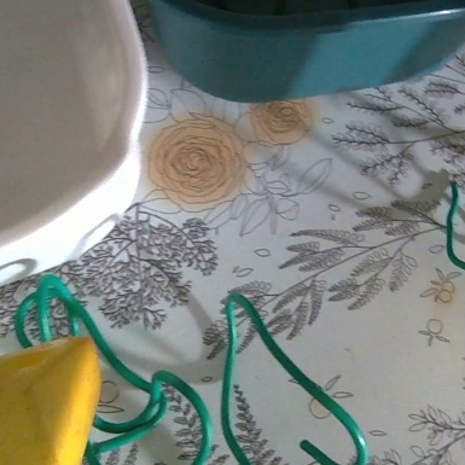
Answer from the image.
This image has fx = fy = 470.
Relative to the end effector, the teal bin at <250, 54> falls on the left.
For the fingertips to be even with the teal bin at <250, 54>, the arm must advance 9 centimeters.
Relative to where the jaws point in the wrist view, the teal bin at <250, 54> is 4 centimeters up.
